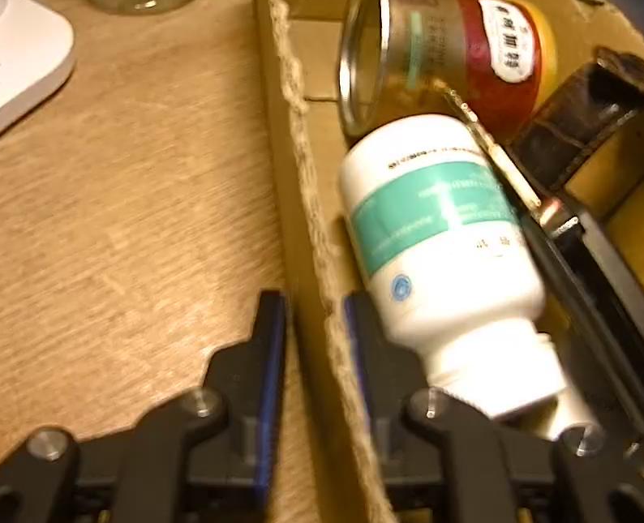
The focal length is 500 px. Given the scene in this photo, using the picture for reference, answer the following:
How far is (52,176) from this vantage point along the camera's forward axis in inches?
5.55

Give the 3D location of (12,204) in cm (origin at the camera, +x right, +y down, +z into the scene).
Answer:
(-9.6, -1.4, 13.3)

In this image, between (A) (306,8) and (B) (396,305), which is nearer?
(B) (396,305)

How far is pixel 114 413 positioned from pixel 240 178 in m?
0.083

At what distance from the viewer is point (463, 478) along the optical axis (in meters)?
0.067

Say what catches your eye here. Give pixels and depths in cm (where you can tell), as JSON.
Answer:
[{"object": "white pill bottle", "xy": [434, 237], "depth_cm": 10.7}, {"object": "tin can", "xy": [442, 58], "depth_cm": 13.1}, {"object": "open cardboard box", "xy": [304, 147]}, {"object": "brown leather strap", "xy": [588, 123], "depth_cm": 10.6}]

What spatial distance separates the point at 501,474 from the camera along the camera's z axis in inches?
2.64

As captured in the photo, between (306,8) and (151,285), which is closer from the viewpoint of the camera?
(151,285)

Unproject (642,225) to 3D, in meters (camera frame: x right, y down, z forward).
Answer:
(0.104, -0.008, 0.138)

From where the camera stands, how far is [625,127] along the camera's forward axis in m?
0.106

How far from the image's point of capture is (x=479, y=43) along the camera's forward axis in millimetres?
133

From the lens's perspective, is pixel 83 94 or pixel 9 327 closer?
pixel 9 327

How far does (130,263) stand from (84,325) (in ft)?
0.074

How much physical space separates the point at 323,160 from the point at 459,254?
7.6 cm

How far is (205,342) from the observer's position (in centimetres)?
12.8

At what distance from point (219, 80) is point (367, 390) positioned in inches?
5.35

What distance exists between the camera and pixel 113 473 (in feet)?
0.232

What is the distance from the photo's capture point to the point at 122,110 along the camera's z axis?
0.160 meters
